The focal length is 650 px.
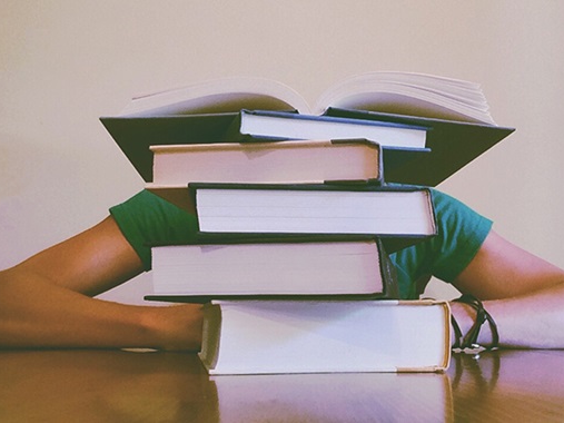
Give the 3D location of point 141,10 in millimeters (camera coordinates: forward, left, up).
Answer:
(1385, 298, 427)

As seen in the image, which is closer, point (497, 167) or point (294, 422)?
point (294, 422)

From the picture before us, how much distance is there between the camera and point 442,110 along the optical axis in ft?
1.88

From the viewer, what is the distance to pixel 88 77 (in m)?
1.36

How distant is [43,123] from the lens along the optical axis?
53.3 inches

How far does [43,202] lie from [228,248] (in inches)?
36.5

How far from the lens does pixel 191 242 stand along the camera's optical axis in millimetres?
537

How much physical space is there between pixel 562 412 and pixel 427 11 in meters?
1.25

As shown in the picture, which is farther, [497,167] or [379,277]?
[497,167]

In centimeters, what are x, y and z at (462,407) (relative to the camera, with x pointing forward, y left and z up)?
(36, -10, -11)

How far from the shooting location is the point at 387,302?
1.73ft

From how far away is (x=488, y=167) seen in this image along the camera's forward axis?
141cm

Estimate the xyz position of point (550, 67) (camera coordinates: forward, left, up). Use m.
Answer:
(1.44, -0.61, 0.33)

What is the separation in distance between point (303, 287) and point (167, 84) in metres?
0.94

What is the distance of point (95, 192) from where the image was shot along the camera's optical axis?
4.43 feet

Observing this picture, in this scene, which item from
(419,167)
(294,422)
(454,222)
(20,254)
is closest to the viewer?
(294,422)

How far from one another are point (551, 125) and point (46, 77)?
3.60ft

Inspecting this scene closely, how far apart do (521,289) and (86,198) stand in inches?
34.1

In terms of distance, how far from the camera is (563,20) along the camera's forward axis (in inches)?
57.6

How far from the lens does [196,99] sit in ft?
1.87

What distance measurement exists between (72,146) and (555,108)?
41.3 inches

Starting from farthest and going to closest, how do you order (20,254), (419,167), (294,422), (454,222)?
(20,254) → (454,222) → (419,167) → (294,422)

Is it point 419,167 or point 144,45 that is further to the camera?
point 144,45
